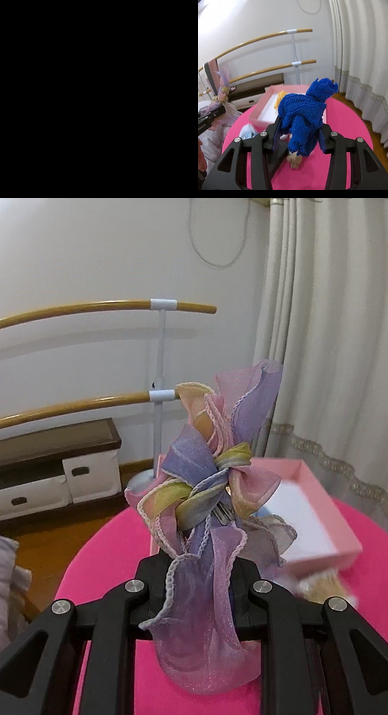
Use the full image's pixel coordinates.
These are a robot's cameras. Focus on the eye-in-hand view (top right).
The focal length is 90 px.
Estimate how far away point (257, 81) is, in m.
1.582
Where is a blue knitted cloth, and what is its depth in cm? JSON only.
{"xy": [305, 111], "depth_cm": 9.0}
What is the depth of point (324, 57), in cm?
177.6
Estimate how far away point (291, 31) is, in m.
1.097
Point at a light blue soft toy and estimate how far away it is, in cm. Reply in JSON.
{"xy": [246, 131], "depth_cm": 25.2}
